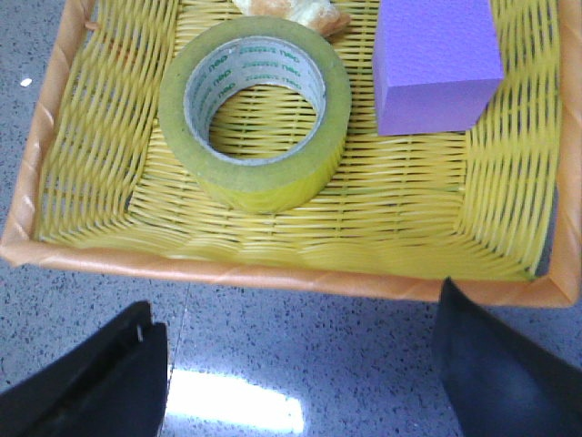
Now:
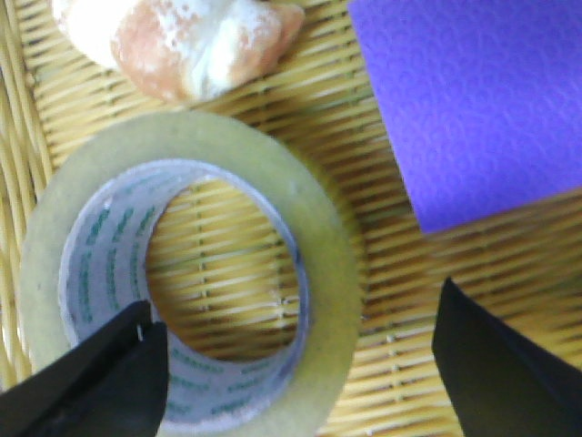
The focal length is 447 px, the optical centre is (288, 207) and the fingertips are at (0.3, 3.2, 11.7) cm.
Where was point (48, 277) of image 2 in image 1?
[185, 71]
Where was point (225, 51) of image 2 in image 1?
[310, 14]
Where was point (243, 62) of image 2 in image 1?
[317, 22]
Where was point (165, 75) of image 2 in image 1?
[278, 12]
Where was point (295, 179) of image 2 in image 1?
[334, 60]
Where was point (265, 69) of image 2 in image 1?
[324, 33]
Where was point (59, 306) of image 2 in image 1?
[186, 87]
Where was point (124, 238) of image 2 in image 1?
[216, 87]
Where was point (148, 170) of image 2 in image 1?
[261, 40]
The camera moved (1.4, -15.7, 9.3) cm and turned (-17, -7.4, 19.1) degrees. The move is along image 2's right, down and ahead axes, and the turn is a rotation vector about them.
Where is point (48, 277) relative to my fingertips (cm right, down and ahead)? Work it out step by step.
In image 1: (185, 71)
Lens distortion: small
Without the rotation = (185, 71) rotated by (17, 7.4, -19.1) degrees = (168, -45)
Shift in y = -45 - 277 = -322 px
Pixels from centre = -45 - 207 = -252 px
Depth = (focal length * move down - pixels from centre * move ahead) / shift = (447 * (-15.7) - (-252) * 9.3) / (-322) = (-7017.9 - (-2343.6)) / (-322) = -4674.3 / (-322) = 14.5 cm
Right of the camera = (x - centre x) * depth / focal length = (48 - 288) * 14.5 / 447 = -7.8 cm
Down from the camera = (y - centre y) * depth / focal length = (277 - 207) * 14.5 / 447 = 2.3 cm
From the fingertips = (right, down, depth) - fingertips = (-7.8, 2.3, 14.5) - (0.3, 3.2, 11.7) = (-8.1, -0.9, 2.8) cm
Between the fingers? no
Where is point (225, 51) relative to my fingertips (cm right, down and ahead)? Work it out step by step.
In image 1: (310, 14)
Lens distortion: small
Without the rotation = (310, 14) rotated by (17, 7.4, -19.1) degrees = (275, -178)
Shift in y = -178 - 51 = -229 px
Pixels from centre = -178 - 207 = -385 px
Depth = (focal length * move down - pixels from centre * move ahead) / shift = (447 * (-15.7) - (-385) * 9.3) / (-229) = (-7017.9 - (-3580.5)) / (-229) = -3437.4 / (-229) = 15.0 cm
Right of the camera = (x - centre x) * depth / focal length = (225 - 288) * 15.0 / 447 = -2.1 cm
Down from the camera = (y - centre y) * depth / focal length = (51 - 207) * 15.0 / 447 = -5.2 cm
From the fingertips = (right, down, depth) - fingertips = (-2.1, -5.2, 15.0) - (0.3, 3.2, 11.7) = (-2.4, -8.4, 3.3) cm
Between the fingers? no
